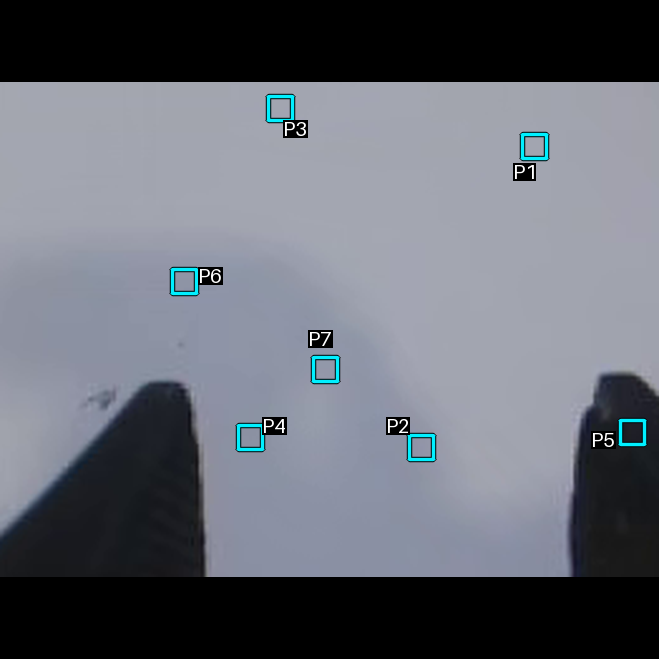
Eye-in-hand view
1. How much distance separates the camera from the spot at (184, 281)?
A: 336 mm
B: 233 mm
A
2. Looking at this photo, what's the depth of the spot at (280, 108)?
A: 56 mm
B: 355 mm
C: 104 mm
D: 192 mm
B
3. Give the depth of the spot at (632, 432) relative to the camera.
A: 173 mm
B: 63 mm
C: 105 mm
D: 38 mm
C
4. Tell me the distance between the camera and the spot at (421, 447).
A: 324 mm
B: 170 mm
A
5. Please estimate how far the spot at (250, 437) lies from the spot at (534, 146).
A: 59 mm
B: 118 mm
B
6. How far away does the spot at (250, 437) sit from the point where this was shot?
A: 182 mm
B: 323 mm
B
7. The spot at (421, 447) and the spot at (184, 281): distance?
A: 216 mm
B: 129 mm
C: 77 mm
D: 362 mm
C
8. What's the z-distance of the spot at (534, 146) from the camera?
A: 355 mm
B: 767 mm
A
